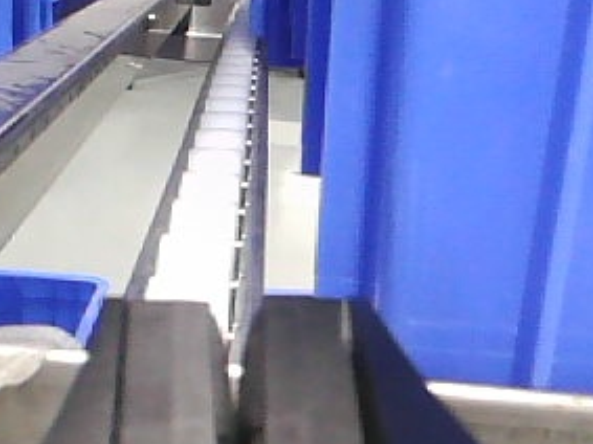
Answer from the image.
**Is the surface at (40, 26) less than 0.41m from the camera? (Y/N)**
N

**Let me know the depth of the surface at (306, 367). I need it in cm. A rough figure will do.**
10

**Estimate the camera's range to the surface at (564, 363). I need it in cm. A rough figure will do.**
21

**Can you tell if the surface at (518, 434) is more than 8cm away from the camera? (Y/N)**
Y

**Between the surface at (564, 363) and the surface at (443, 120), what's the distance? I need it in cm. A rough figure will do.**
5

